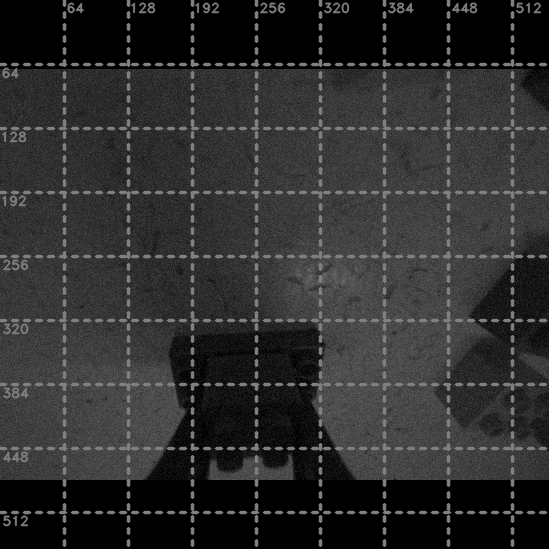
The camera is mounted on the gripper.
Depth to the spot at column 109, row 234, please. 72mm
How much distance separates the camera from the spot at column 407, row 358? 121mm
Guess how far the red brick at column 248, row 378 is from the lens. 79mm
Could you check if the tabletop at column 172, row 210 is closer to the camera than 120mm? Yes
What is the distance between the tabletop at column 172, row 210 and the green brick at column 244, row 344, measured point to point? 55mm
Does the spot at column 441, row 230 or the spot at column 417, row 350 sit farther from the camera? The spot at column 417, row 350
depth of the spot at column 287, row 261 87mm
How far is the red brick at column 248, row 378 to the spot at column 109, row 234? 66mm
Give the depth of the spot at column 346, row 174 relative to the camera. 77mm
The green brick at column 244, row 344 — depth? 92mm
